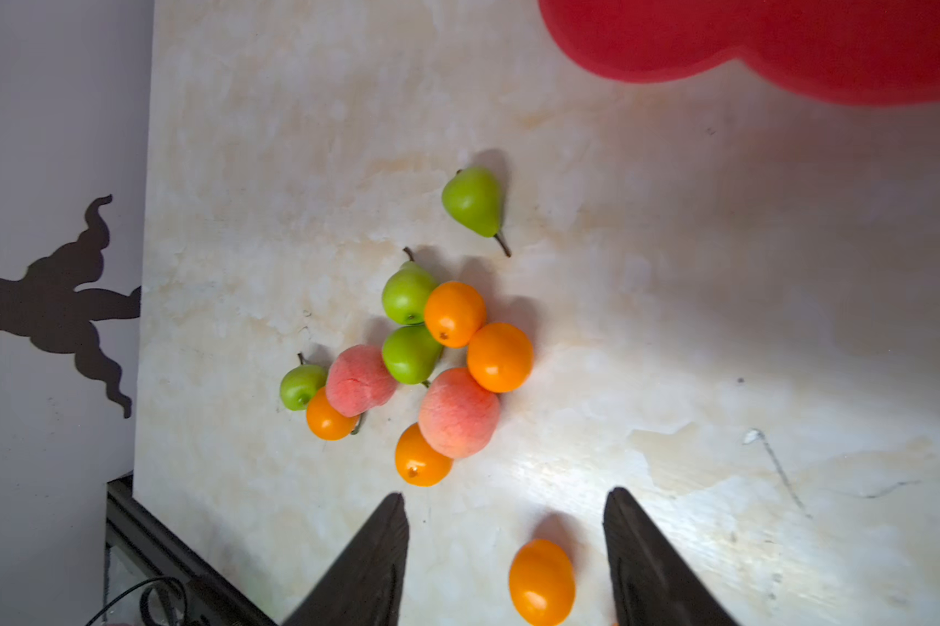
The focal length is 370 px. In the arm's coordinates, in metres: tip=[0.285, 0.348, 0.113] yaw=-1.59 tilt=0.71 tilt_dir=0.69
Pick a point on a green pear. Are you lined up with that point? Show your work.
Green pear: pixel (412, 284)
Going straight down, the gripper lands at: (600, 419)
Offset right in the image ≈ -0.094 m
Offset up in the image ≈ 0.063 m
Image right, in the arm's axes = (cos(yaw), sin(yaw)) = (cos(-1.59), sin(-1.59)) = (-0.019, -1.000)
Image up, in the arm's axes = (-sin(yaw), cos(yaw)) = (1.000, -0.019)
Move = offset right × image right + offset up × image up = -0.094 × (-0.019, -1.000) + 0.063 × (1.000, -0.019) = (0.065, 0.093) m
Goal = tip + move = (0.285, 0.348) + (0.065, 0.093) = (0.350, 0.441) m
Length of the move = √(0.065² + 0.093²) = 0.113 m
Lined up (within 0.02 m)? 0.113 ≥ 0.02, so no
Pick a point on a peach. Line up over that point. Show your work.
Peach: pixel (459, 413)
Going straight down, the gripper lands at: (600, 419)
Offset right in the image ≈ -0.056 m
Offset up in the image ≈ 0.004 m
Image right, in the arm's axes = (cos(yaw), sin(yaw)) = (cos(-1.59), sin(-1.59)) = (-0.019, -1.000)
Image up, in the arm's axes = (-sin(yaw), cos(yaw)) = (1.000, -0.019)
Move = offset right × image right + offset up × image up = -0.056 × (-0.019, -1.000) + 0.004 × (1.000, -0.019) = (0.005, 0.056) m
Goal = tip + move = (0.285, 0.348) + (0.005, 0.056) = (0.290, 0.404) m
Length of the move = √(0.005² + 0.056²) = 0.056 m
Lined up already (within 0.02 m)? 0.056 ≥ 0.02, so no
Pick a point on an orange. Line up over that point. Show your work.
Orange: pixel (539, 572)
Going straight down, the gripper lands at: (600, 419)
Offset right in the image ≈ -0.024 m
Offset up in the image ≈ -0.063 m
Image right, in the arm's axes = (cos(yaw), sin(yaw)) = (cos(-1.59), sin(-1.59)) = (-0.019, -1.000)
Image up, in the arm's axes = (-sin(yaw), cos(yaw)) = (1.000, -0.019)
Move = offset right × image right + offset up × image up = -0.024 × (-0.019, -1.000) + (-0.063) × (1.000, -0.019) = (-0.063, 0.025) m
Goal = tip + move = (0.285, 0.348) + (-0.063, 0.025) = (0.222, 0.373) m
Length of the move = √((-0.063)² + 0.025²) = 0.068 m
Lined up already (within 0.02 m)? 0.068 ≥ 0.02, so no
